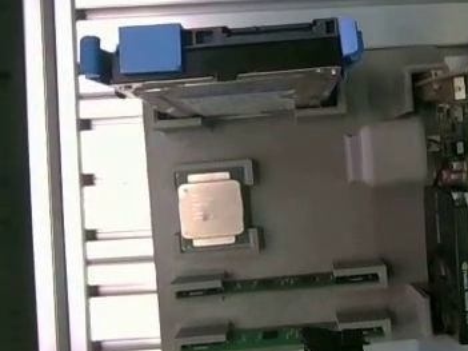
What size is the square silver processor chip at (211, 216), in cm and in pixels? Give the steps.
True size ≈ 4.9 cm
Opposite edges: (208, 172), (213, 244)
Size in pixels = sqrt((213 - 208)^2 + (244 - 172)^2) = 72 px
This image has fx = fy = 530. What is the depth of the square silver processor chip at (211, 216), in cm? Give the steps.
Depth = focal length * true size / size in pixels = 530 * 4.9 / 72 = 36.1 cm
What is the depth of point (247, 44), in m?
0.225
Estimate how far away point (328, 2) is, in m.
0.387
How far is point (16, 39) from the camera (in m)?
1.232
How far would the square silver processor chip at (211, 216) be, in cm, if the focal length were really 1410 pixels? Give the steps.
Depth = focal length * true size / size in pixels = 1410 * 4.9 / 72 = 96.0 cm
